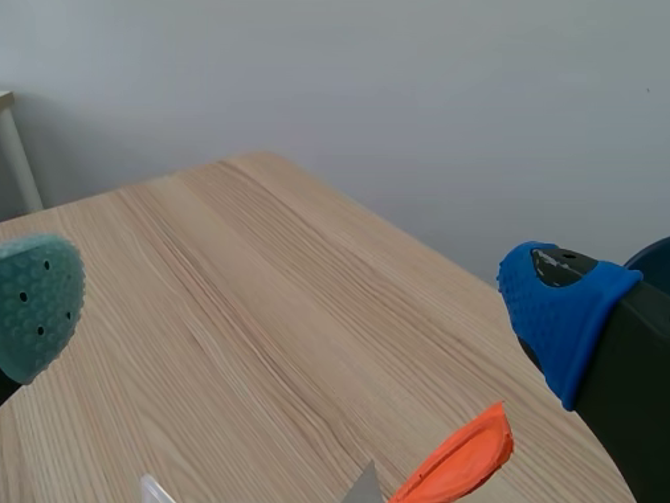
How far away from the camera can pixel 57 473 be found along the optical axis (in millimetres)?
338

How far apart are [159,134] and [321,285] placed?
0.657 m

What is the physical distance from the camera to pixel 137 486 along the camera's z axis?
331 mm

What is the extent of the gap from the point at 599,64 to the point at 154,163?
2.688 feet

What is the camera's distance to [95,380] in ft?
1.324

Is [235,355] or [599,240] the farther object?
[599,240]

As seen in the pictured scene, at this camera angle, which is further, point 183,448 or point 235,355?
point 235,355

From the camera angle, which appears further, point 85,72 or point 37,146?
point 37,146

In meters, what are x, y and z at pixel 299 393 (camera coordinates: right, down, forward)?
(-0.026, 0.107, 0.392)

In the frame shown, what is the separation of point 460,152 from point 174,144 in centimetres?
54.6

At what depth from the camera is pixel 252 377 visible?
40.5cm

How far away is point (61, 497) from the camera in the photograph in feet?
1.066

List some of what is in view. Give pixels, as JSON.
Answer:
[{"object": "tag", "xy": [450, 462]}]

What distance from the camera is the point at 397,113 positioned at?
89.4 centimetres

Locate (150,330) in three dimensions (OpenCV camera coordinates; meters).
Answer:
(-0.160, 0.068, 0.450)

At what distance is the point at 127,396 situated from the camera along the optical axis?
1.283 feet

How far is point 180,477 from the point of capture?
13.25 inches

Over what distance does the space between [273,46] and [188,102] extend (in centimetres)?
19.9
